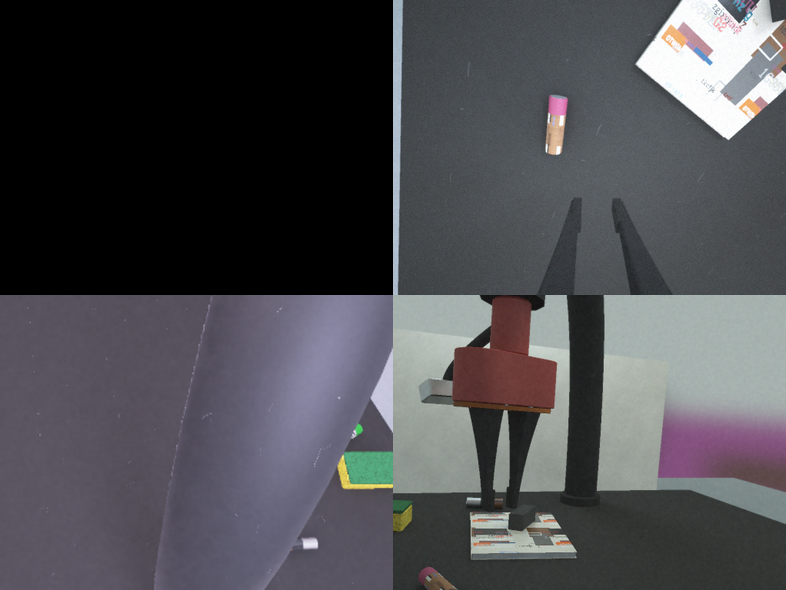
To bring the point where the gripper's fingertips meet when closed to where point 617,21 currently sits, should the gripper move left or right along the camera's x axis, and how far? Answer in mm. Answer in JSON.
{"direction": "right", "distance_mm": 22}

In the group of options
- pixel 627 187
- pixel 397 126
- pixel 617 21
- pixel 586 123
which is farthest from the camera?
pixel 397 126

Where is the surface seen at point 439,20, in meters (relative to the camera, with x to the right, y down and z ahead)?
(-0.155, -0.131, 0.180)

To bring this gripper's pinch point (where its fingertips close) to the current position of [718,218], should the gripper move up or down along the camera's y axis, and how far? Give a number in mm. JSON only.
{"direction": "down", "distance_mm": 69}

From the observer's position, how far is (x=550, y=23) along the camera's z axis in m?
0.179

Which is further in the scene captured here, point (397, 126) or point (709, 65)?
point (397, 126)

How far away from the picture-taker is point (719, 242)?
309 mm

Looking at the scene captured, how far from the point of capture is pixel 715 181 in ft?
0.838

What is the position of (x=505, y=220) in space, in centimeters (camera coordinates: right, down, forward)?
(-14.5, 12.6, 29.8)

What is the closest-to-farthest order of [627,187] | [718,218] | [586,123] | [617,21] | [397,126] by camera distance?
[617,21], [586,123], [627,187], [718,218], [397,126]

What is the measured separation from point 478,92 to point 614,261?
0.364 meters

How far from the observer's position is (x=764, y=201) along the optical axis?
0.881ft

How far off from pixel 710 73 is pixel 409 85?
1.134 feet

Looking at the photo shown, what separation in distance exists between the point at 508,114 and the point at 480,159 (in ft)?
0.275

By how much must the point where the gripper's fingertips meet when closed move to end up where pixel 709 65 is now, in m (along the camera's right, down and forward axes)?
(0.121, -0.134, 0.037)

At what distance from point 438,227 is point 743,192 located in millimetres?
509

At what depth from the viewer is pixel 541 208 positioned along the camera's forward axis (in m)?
0.284

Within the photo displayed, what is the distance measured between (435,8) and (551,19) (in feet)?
0.383

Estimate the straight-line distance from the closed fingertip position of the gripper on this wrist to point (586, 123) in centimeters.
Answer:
11.0

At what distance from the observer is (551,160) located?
246 millimetres

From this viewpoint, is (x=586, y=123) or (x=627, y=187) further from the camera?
(x=627, y=187)

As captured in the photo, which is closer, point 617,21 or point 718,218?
point 617,21

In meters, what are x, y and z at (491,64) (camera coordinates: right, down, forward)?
(-0.110, -0.093, 0.196)

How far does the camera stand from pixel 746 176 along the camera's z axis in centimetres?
25.1

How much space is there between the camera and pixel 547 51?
0.190 m

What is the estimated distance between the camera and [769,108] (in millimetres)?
210

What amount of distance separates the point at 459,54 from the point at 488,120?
0.249 feet
